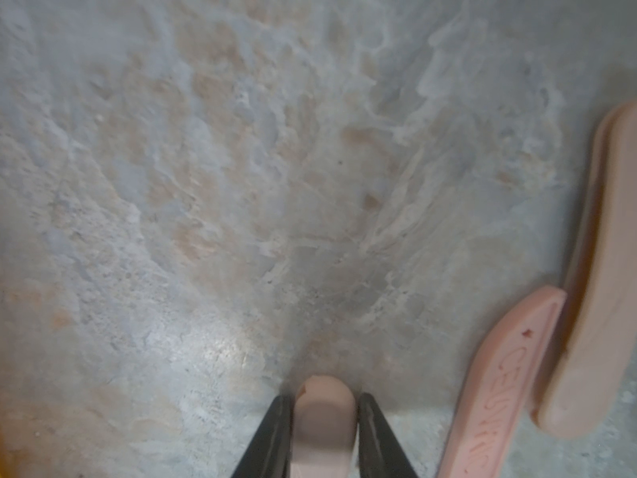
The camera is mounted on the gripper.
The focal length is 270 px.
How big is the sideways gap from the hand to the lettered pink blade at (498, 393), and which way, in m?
0.060 metres right
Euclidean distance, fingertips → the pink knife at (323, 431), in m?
0.009 metres
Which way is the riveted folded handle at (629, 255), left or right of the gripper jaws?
Right
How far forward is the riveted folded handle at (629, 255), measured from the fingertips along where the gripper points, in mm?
5 millimetres
